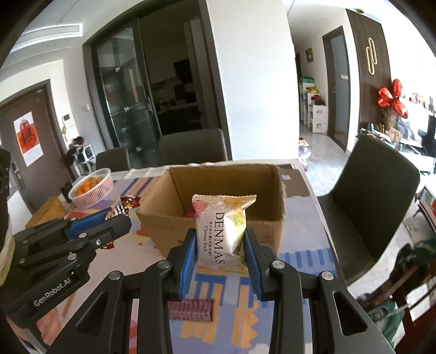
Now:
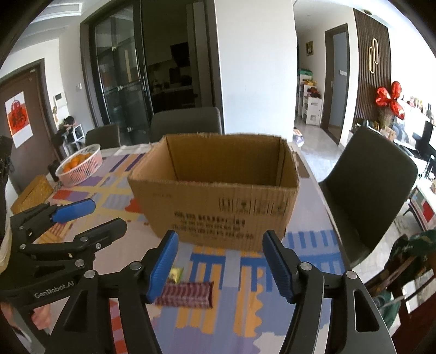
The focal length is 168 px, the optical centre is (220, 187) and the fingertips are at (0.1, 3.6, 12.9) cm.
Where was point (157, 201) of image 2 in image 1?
[162, 231]
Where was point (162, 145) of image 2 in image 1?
[166, 177]
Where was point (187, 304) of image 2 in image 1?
[191, 318]
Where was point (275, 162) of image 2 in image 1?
[270, 190]
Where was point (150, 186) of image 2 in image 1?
[154, 220]
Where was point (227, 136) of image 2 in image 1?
[226, 167]
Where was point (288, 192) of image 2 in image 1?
[272, 225]
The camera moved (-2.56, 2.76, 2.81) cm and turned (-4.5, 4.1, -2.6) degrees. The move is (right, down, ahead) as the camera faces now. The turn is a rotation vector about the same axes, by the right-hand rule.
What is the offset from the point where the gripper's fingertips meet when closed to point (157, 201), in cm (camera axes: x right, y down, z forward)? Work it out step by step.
Same point in image 1: (162, 231)
Lens distortion: too large to triangulate
Depth ≈ 22.6 cm
Right of the camera ≈ -8.9 cm
Down from the camera ≈ 2.0 cm
Offset = (right, down, depth) - fingertips = (-8.9, 2.0, 22.6) - (0.1, 3.6, 12.9) = (-9.0, -1.6, 9.7) cm
Between the fingers? no
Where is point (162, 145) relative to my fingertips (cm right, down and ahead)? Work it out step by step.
Same point in image 1: (166, 177)
Lens distortion: too large to triangulate
Depth ≈ 30.6 cm
Right of the camera ≈ -11.3 cm
Down from the camera ≈ -8.2 cm
Offset = (right, down, depth) - fingertips = (-11.3, -8.2, 30.6) - (0.1, 3.6, 12.9) = (-11.4, -11.8, 17.7) cm
Between the fingers? no
